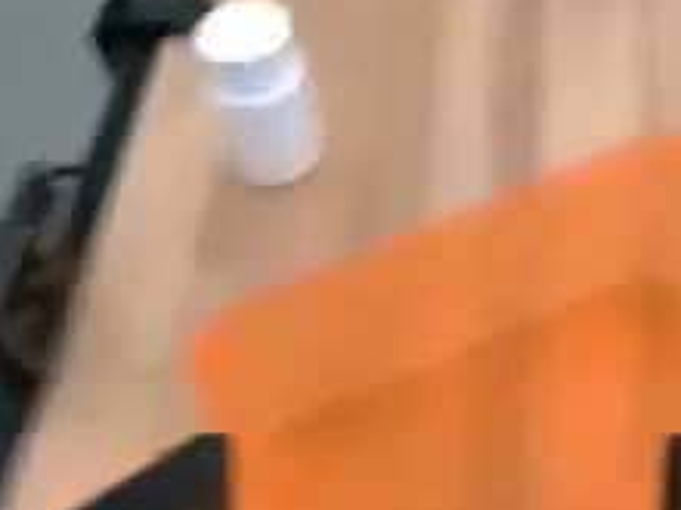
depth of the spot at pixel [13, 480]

0.364 m

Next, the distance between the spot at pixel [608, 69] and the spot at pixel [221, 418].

0.243 m

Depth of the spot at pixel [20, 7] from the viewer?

1.909 m

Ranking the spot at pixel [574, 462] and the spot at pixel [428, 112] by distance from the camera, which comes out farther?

The spot at pixel [428, 112]

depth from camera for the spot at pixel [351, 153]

0.433 m

